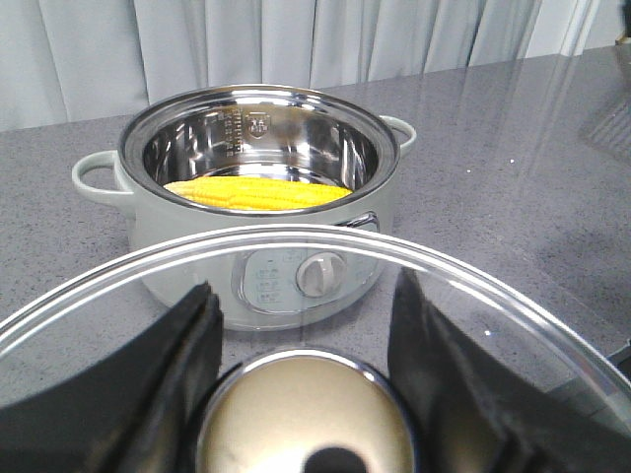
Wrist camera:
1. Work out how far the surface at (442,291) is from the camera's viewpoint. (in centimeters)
46.3
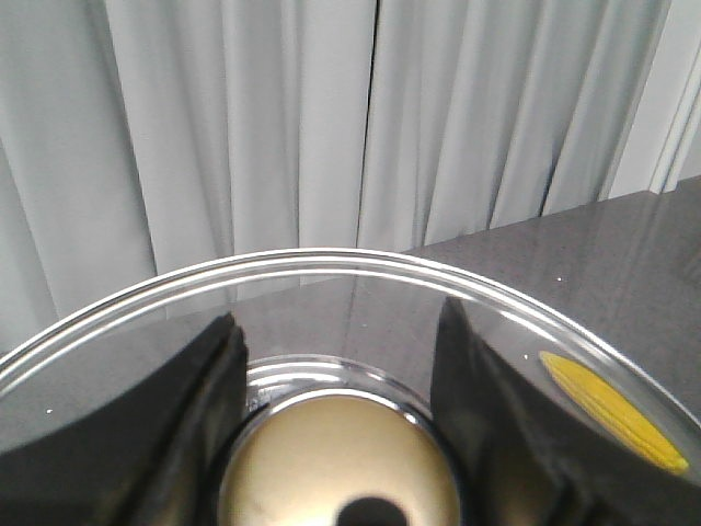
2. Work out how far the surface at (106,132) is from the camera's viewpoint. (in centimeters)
54.9
